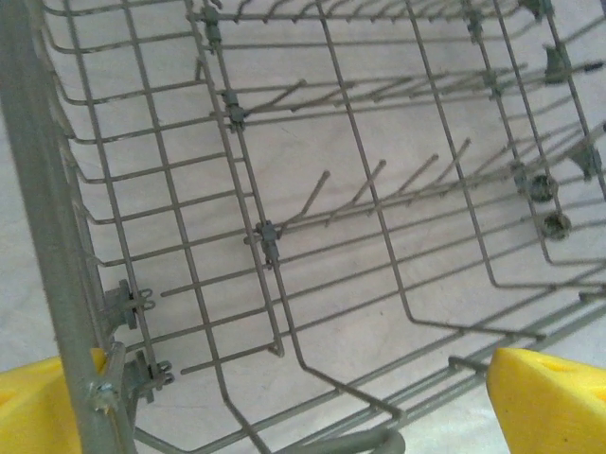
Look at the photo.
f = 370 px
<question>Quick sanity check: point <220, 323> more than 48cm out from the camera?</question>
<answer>No.</answer>
